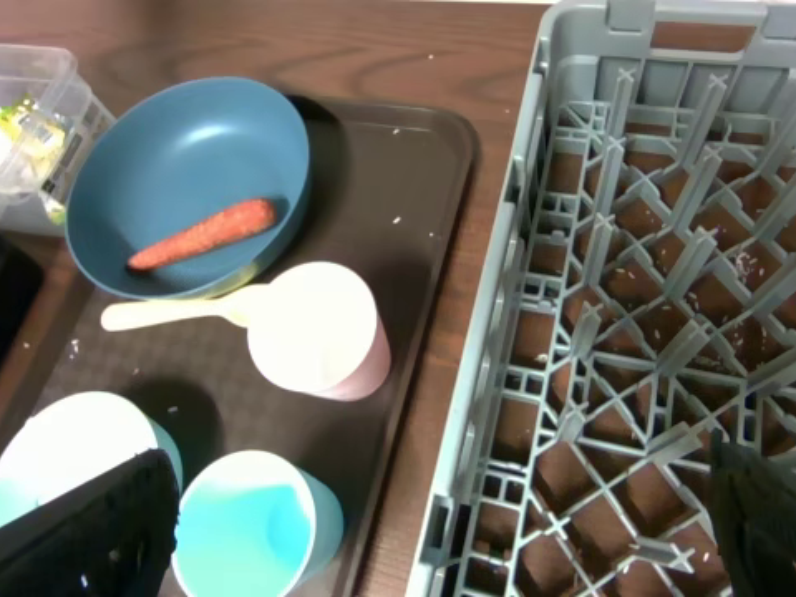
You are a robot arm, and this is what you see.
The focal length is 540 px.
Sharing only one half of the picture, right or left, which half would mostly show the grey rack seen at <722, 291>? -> Right.
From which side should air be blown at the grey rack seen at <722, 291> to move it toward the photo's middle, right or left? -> Right.
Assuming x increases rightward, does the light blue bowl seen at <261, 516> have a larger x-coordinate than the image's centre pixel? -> No.
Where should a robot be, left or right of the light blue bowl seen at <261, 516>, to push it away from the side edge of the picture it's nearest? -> Left.
